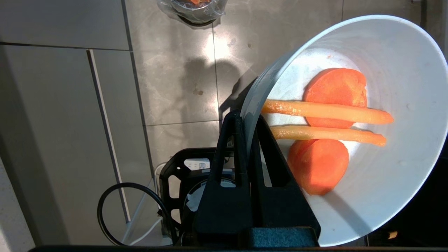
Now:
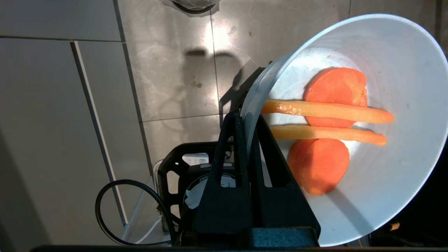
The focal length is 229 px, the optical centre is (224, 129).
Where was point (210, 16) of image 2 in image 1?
[212, 29]
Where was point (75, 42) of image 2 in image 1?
[91, 50]
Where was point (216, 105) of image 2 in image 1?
[216, 112]
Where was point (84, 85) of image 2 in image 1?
[96, 89]
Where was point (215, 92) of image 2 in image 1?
[215, 99]
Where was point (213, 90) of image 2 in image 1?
[213, 97]
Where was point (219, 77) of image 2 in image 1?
[219, 85]
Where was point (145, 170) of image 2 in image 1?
[146, 173]
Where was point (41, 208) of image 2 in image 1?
[58, 196]
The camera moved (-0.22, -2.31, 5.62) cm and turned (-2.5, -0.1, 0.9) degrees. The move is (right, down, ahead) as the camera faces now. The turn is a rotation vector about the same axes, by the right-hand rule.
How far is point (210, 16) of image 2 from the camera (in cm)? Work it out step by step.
In image 1: (212, 29)
Lens distortion: small
With the camera's turn undone = (212, 29) rotated by (2.5, 0.1, -0.9) degrees = (210, 17)
Shift in y = 17 − 16 = 1 px, too small to triangulate
Estimated depth ≈ 94.2 cm
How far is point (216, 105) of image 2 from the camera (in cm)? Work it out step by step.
In image 1: (216, 112)
Lens distortion: small
With the camera's turn undone = (216, 112) rotated by (2.5, 0.1, -0.9) degrees = (216, 102)
Shift in y = 102 − 105 = -3 px, too small to triangulate
Estimated depth ≈ 107.8 cm
